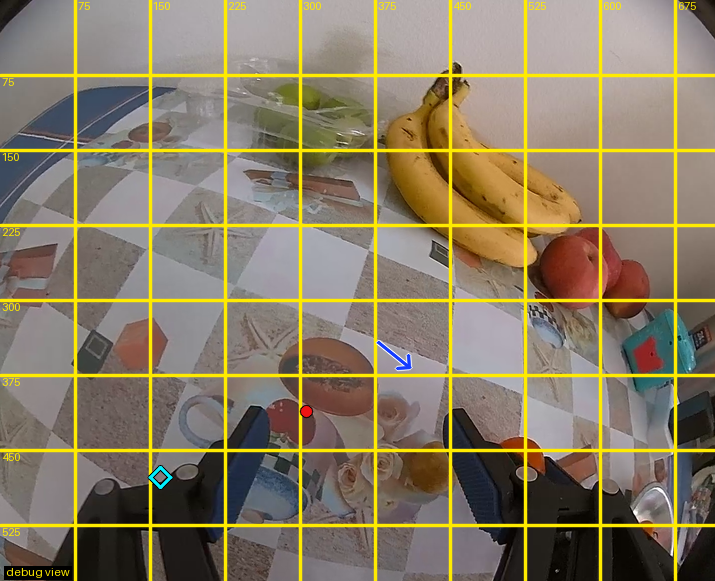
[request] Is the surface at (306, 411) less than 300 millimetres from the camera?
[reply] Yes
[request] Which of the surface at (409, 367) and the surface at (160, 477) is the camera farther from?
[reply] The surface at (409, 367)
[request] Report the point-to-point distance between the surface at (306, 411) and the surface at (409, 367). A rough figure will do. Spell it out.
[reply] Sixty-four millimetres
